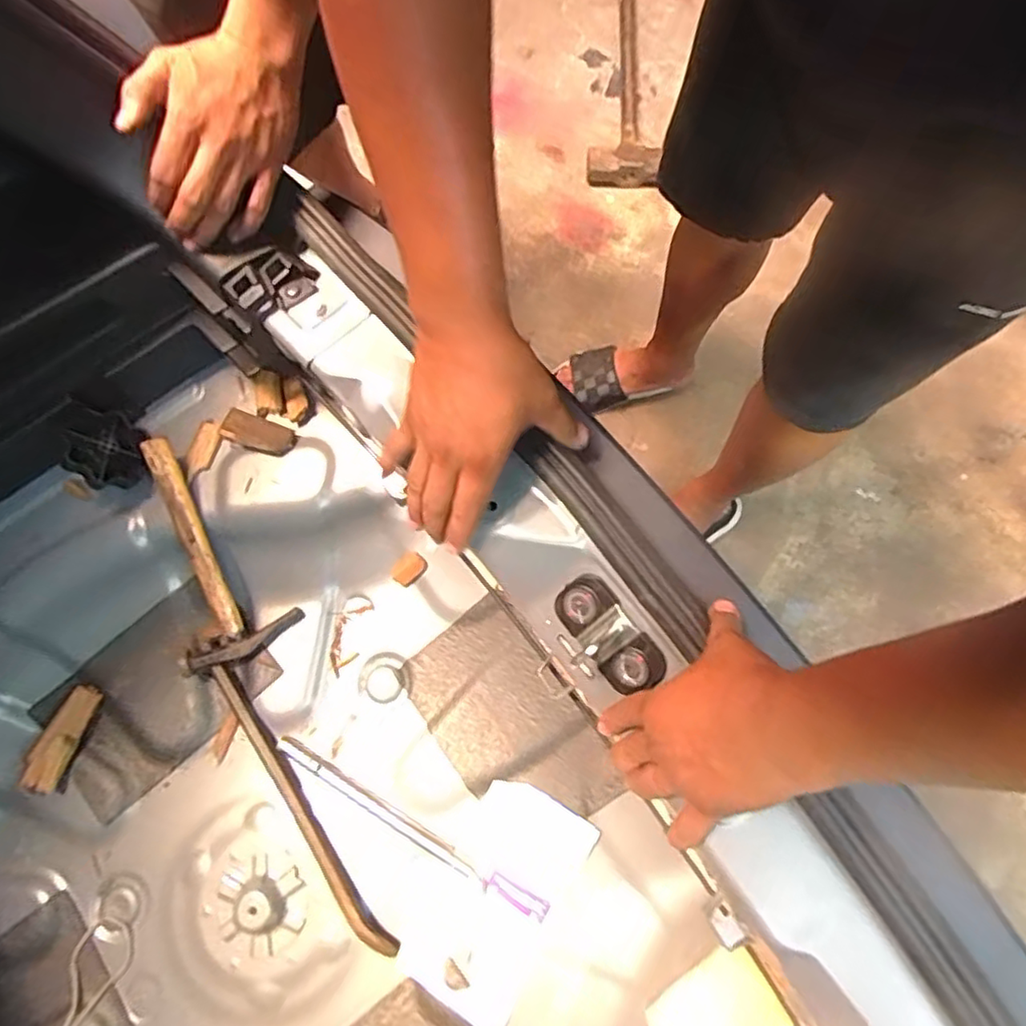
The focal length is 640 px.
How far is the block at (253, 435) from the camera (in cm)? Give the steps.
Edges: (221, 421), (293, 447)
Real size across the view ≈ 8.1 cm
Apparent size = √((293 − 221)² + (447 − 421)²) = 77 px
Depth = focal length × real size / apparent size = 640 × 8.1 / 77 = 67.3 cm
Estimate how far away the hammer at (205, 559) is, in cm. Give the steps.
Edges: (142, 442), (291, 628)
Real size across the view ≈ 24.7 cm
Apparent size = √((291 − 142)² + (628 − 442)²) = 238 px
Depth = focal length × real size / apparent size = 640 × 24.7 / 238 = 66.4 cm
